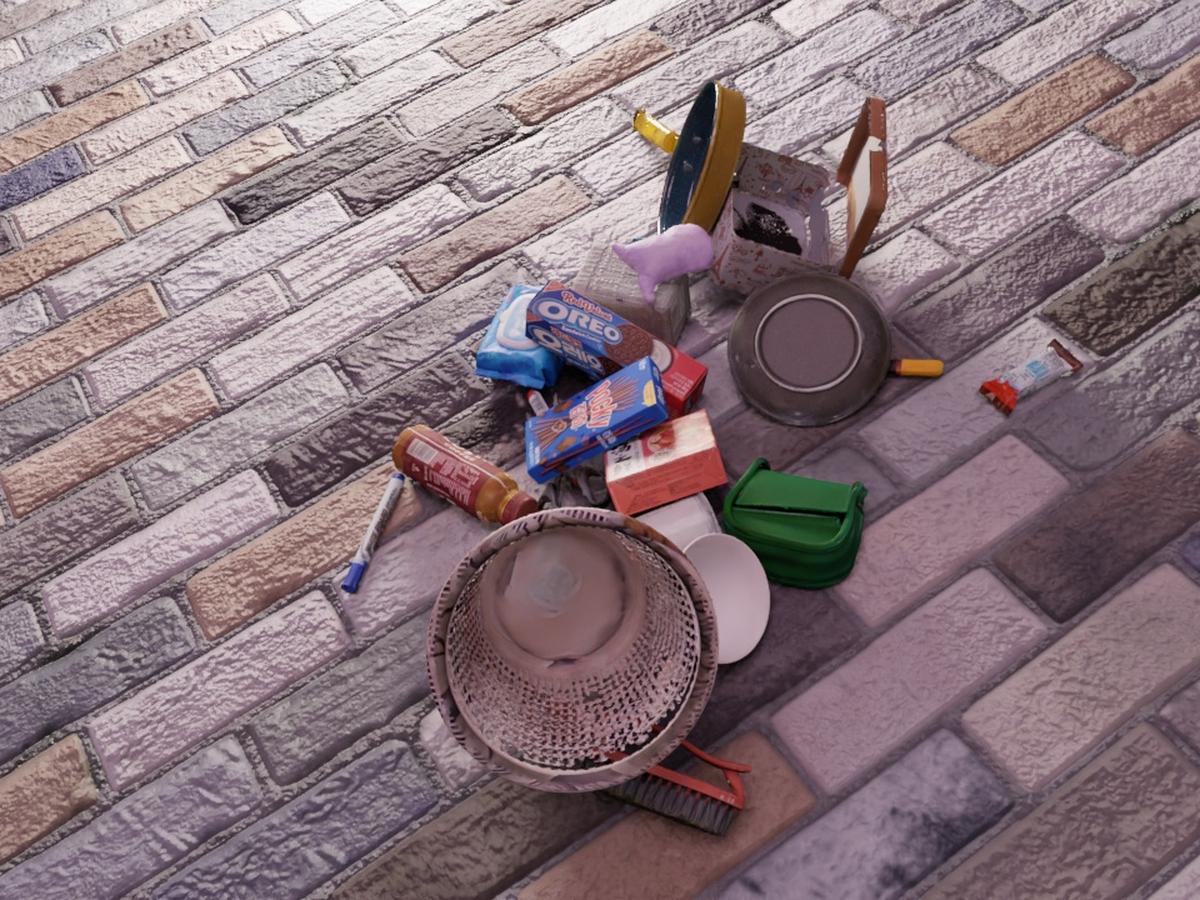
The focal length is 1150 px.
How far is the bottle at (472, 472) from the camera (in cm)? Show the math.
Edge pixels: (399, 433), (533, 512)
Actual size ≈ 16.4 cm
Size in pixels = √((533 - 399)² + (512 - 433)²) = 156 px
Distance from the camera = focal length · actual size / size in pixels = 1150 · 16.4 / 156 = 120.9 cm
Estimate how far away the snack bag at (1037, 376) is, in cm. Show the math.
Edge pixels: (990, 402), (1071, 352)
Actual size ≈ 10.1 cm
Size in pixels = √((1071 - 990)² + (402 - 352)²) = 95 px
Distance from the camera = focal length · actual size / size in pixels = 1150 · 10.1 / 95 = 122.3 cm
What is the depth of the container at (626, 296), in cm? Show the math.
Edge pixels: (585, 257), (688, 316)
Actual size ≈ 13.6 cm
Size in pixels = √((688 - 585)² + (316 - 257)²) = 119 px
Distance from the camera = focal length · actual size / size in pixels = 1150 · 13.6 / 119 = 131.4 cm
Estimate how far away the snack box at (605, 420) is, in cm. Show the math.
Edge pixels: (525, 456), (661, 385)
Actual size ≈ 15.9 cm
Size in pixels = √((661 - 525)² + (456 - 385)²) = 153 px
Distance from the camera = focal length · actual size / size in pixels = 1150 · 15.9 / 153 = 119.5 cm
